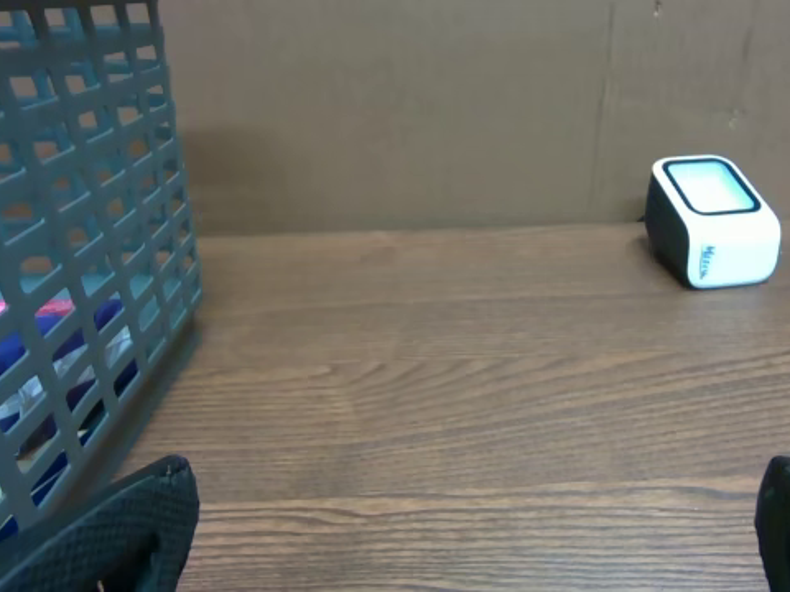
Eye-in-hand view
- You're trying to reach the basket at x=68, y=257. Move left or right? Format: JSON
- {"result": "left"}
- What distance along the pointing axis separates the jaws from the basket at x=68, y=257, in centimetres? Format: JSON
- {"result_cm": 16.2}
